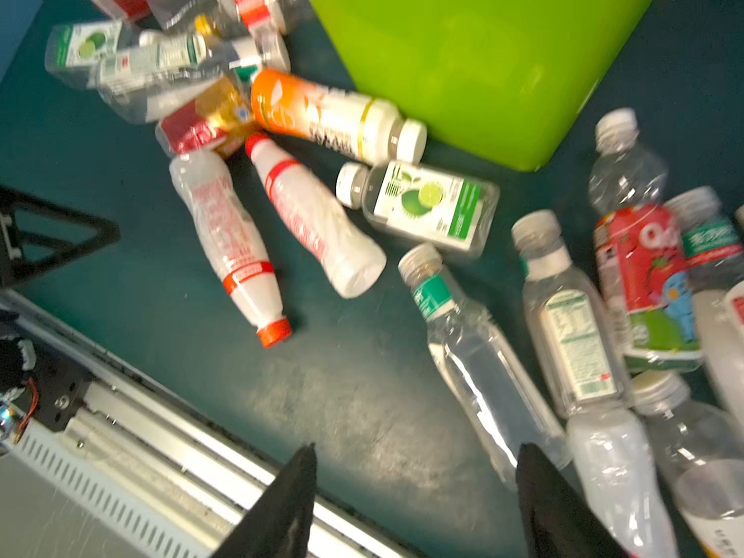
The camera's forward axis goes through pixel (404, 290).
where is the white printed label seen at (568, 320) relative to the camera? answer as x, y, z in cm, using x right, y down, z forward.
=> (12.4, 3.4, 26.3)
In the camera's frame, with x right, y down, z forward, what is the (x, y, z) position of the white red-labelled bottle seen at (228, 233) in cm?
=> (-18.2, -3.8, 33.2)
